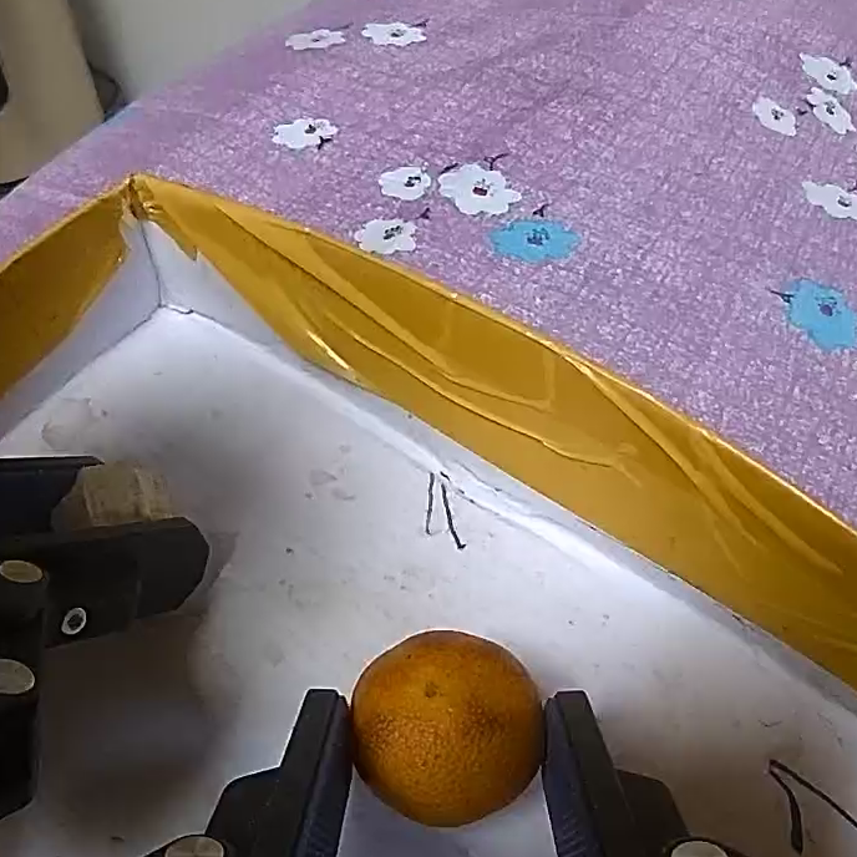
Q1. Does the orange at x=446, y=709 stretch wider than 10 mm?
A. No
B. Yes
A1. B

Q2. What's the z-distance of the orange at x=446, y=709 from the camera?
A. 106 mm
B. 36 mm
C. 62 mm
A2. A

